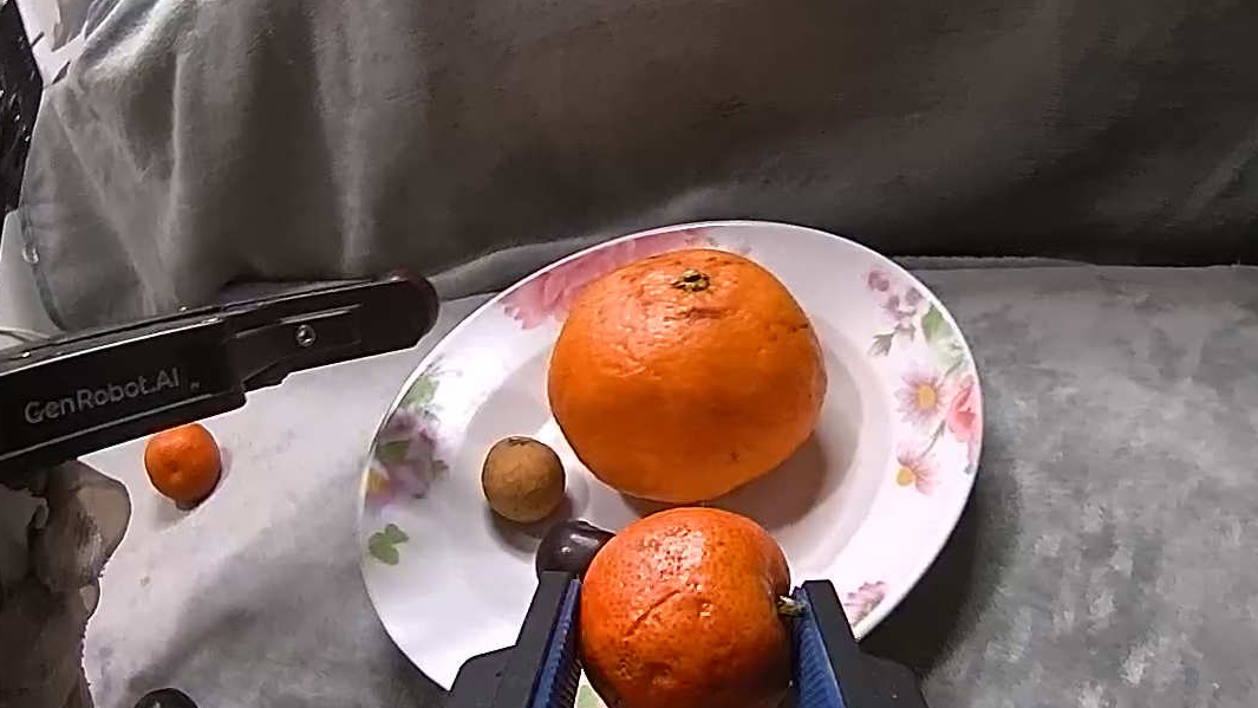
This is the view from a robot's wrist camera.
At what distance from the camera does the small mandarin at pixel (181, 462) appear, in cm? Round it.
26 centimetres from the camera.
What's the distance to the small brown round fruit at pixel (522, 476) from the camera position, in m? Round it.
Approximately 0.20 metres.
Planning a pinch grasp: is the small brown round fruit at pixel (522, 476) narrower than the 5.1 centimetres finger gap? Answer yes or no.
Yes
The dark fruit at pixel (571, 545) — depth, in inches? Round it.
The camera is 7 inches from the dark fruit at pixel (571, 545).
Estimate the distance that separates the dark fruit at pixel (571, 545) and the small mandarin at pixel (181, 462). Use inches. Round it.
Around 8 inches, point to point.
